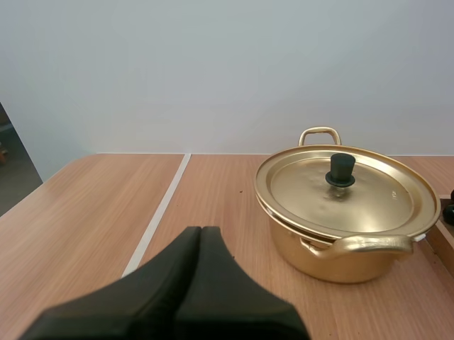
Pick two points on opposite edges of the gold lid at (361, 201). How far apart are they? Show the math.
True span: about 16.9 cm
Opposite edges: (270, 157), (424, 232)
Span in pixels = sqrt((424 - 270)^2 + (232 - 157)^2) = 171 px
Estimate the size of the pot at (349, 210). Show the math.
True span: about 15.8 cm
Opposite edges: (258, 170), (412, 247)
Span in pixels = sqrt((412 - 258)^2 + (247 - 170)^2) = 172 px
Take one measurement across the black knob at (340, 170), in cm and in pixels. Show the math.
True span: about 3.3 cm
Opposite edges: (340, 153), (340, 187)
Span in pixels = 187 - 153 = 34 px
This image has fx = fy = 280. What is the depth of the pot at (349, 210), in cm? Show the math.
Distance = focal length * true span / span in pixels = 280 * 15.8 / 172 = 25.7 cm
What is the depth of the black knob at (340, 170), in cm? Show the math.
Distance = focal length * true span / span in pixels = 280 * 3.3 / 34 = 27.2 cm
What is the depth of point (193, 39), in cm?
40.7
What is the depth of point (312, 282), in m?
0.262
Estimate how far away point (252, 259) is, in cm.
29.0
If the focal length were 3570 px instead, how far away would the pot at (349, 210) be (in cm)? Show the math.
Distance = focal length * true span / span in pixels = 3570 * 15.8 / 172 = 327.9 cm
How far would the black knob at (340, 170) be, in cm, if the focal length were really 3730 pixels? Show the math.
Distance = focal length * true span / span in pixels = 3730 * 3.3 / 34 = 362.0 cm
